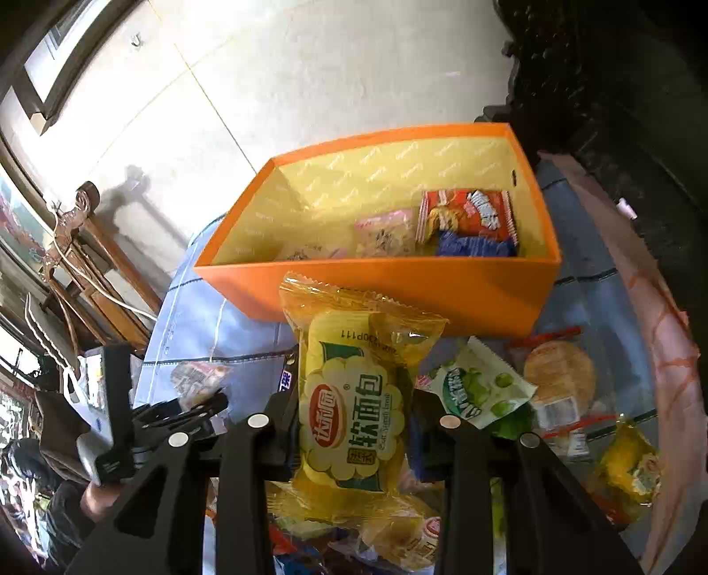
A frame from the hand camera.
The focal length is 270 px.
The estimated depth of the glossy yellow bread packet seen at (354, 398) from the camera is 8.6cm.
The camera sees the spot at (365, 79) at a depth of 30.1cm.
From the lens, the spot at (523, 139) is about 27.4cm away.
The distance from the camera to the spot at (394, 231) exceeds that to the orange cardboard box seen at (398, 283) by 14.6cm.
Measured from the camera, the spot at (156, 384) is 33.7cm away.
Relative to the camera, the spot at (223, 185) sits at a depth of 46.4cm.
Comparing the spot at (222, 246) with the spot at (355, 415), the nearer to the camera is the spot at (355, 415).
